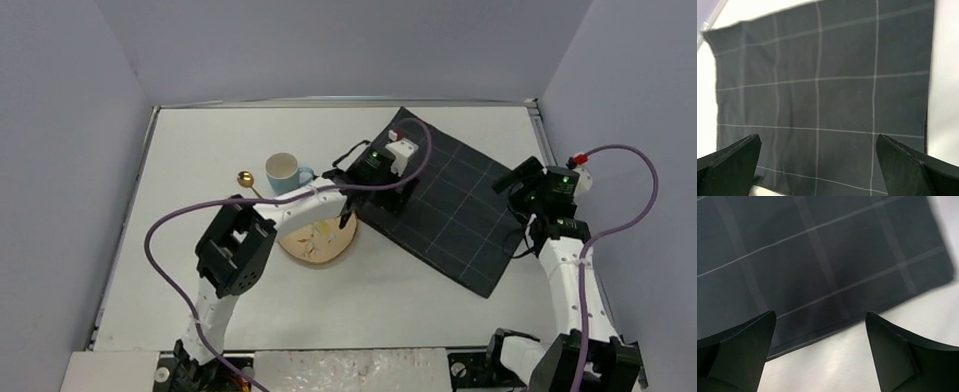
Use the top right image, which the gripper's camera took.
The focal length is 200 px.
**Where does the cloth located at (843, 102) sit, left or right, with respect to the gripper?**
Right

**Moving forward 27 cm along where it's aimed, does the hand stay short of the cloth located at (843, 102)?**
No

